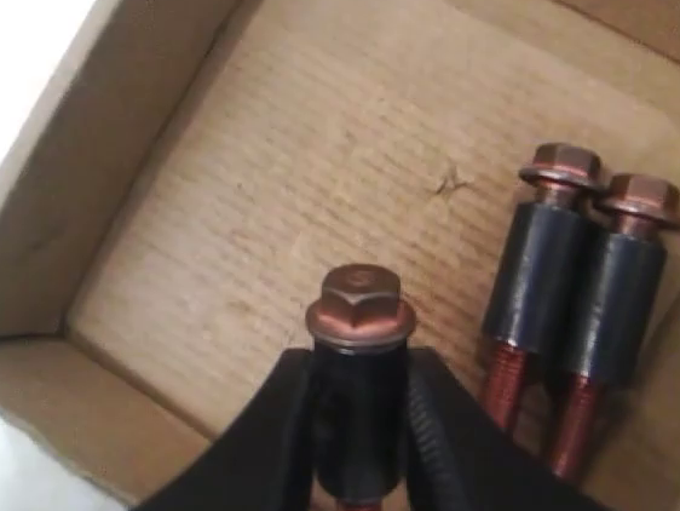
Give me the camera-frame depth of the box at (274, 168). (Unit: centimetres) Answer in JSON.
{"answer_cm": 16.8}

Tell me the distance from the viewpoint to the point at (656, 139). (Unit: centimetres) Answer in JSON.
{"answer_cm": 15.3}

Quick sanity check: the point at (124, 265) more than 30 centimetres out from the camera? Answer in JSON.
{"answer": false}

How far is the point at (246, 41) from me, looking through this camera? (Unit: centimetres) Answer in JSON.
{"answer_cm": 17.1}

